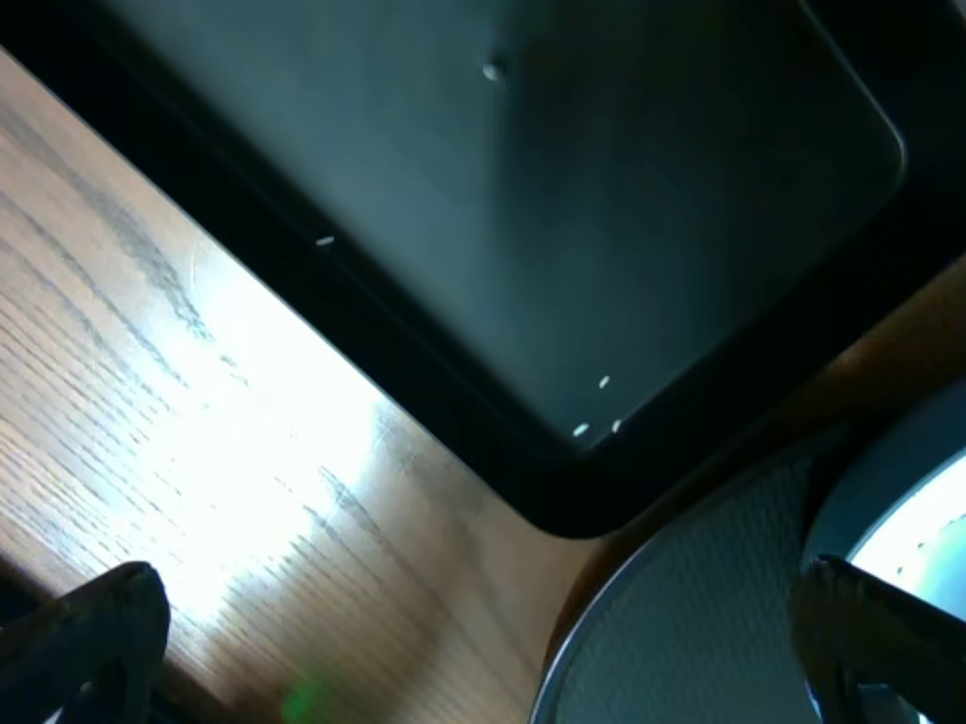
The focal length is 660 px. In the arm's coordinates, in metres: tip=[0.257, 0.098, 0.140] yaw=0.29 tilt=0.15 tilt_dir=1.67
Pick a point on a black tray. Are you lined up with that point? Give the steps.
Black tray: at (592, 204)
Spot straight below the gripper: (465, 329)
Gap right in the picture ≈ 0.044 m
Gap up in the picture ≈ 0.046 m
Picture right, in the arm's axes = (cos(yaw), sin(yaw)) = (cos(0.29), sin(0.29)) = (0.958, 0.286)
Picture up, in the arm's axes = (-sin(yaw), cos(yaw)) = (-0.286, 0.958)
Move = gap right * picture right + gap up * picture up = 0.044 * (0.958, 0.286) + 0.046 * (-0.286, 0.958) = (0.029, 0.057) m
New position = tip + move = (0.257, 0.098) + (0.029, 0.057) = (0.286, 0.155) m
Distance to move = sqrt(0.029^2 + 0.057^2) = 0.064 m
Lined up (within 0.02 m)? 0.064 >= 0.02, so no
